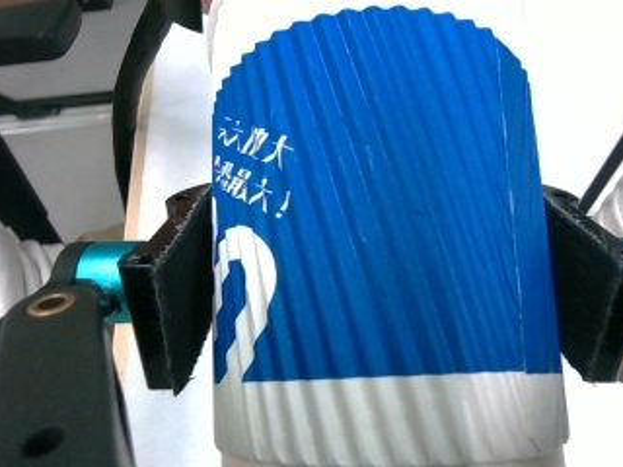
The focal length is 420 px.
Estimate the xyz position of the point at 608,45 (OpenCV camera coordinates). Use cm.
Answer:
(28.9, -18.3, 39.3)

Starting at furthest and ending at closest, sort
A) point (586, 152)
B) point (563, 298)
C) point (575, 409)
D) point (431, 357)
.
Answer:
point (586, 152) → point (575, 409) → point (563, 298) → point (431, 357)

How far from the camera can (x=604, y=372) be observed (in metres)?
0.078

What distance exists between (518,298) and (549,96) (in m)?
0.359

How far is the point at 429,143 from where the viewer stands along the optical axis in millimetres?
69

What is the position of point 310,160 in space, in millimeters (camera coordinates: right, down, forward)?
(0, -12, 72)

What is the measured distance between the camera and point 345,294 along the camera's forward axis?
0.222 ft

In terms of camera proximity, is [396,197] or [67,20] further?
[67,20]

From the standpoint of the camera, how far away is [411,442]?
0.063 meters

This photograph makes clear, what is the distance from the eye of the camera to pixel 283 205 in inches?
2.89

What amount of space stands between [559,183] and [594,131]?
7.1 centimetres

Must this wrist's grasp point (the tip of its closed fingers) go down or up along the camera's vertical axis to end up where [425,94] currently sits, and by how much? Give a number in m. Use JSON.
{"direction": "up", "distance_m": 0.030}

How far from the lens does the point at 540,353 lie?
68 mm

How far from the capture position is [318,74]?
0.073 m

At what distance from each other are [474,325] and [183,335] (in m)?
0.056

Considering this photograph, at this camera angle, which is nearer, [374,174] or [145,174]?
[374,174]

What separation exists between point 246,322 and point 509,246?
0.046m

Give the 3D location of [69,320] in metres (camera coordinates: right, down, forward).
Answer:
(-0.037, 0.013, 0.066)

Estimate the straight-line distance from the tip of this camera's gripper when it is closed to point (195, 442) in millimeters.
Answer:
159

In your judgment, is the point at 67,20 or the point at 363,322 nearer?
the point at 363,322

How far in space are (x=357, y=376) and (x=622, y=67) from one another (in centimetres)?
44.9

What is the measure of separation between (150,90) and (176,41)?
3.36 inches

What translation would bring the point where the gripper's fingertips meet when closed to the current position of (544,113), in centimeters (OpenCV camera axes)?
(17.9, -10.6, 22.9)

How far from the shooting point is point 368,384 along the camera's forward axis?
2.56 inches

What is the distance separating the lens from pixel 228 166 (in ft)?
0.264

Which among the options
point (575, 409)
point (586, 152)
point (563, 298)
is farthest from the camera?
point (586, 152)

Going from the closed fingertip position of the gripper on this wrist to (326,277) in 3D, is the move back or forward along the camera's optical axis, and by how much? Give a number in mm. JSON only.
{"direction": "back", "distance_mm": 43}
